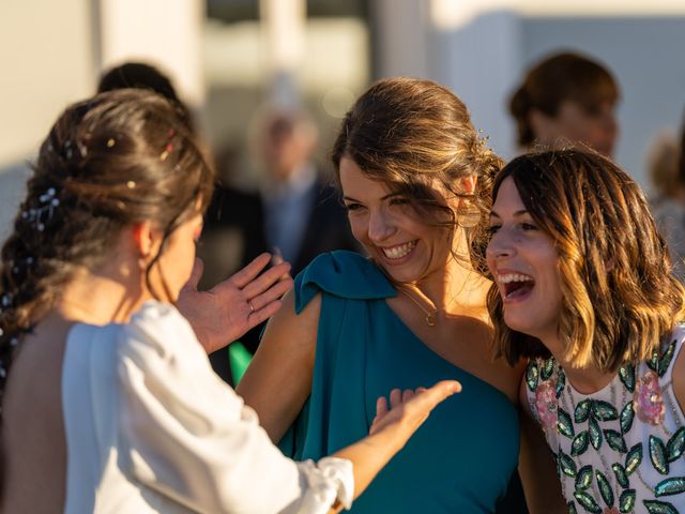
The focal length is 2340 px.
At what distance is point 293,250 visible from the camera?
11.7m

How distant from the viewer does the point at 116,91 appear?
4.16 m

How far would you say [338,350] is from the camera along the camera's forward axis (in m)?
5.21

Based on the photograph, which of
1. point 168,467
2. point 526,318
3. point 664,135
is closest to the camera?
point 168,467

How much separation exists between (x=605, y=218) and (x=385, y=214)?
1.92 ft

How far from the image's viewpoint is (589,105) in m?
8.27

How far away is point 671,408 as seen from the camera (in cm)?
473

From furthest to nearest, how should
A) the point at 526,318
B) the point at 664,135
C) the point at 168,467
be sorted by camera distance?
the point at 664,135 → the point at 526,318 → the point at 168,467

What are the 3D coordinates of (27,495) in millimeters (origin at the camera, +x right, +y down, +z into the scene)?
(-520, 393, 3864)

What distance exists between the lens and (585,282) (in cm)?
490

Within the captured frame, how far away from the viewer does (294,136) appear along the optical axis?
12.8 meters

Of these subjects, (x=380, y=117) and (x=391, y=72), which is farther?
(x=391, y=72)

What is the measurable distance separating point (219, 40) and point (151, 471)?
10.1 m

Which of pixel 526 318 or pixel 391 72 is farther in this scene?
pixel 391 72

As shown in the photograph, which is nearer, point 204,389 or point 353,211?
point 204,389

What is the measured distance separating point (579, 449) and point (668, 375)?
0.35m

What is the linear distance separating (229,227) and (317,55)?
3703mm

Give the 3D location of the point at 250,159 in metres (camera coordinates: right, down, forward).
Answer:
(-0.55, -0.59, 14.17)

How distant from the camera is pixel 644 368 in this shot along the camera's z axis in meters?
4.84

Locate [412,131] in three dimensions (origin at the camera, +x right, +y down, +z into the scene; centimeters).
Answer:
(16, -29, 533)

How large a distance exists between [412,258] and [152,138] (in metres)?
1.46

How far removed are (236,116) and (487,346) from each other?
865 centimetres

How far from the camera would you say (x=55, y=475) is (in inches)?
151
